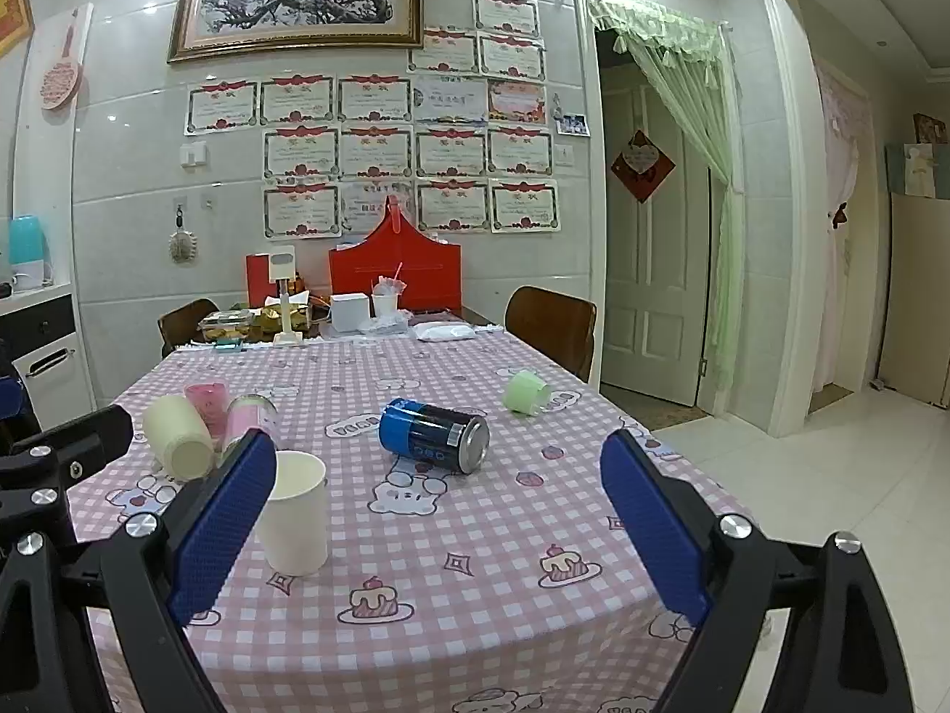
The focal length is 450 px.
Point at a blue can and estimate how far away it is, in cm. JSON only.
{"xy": [448, 439], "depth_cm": 45.4}
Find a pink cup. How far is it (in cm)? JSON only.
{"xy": [210, 396], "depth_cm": 53.3}
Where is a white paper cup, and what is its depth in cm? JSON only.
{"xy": [291, 528], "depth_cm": 28.9}
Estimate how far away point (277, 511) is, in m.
0.28
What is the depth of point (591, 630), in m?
0.25
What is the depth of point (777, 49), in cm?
143.3
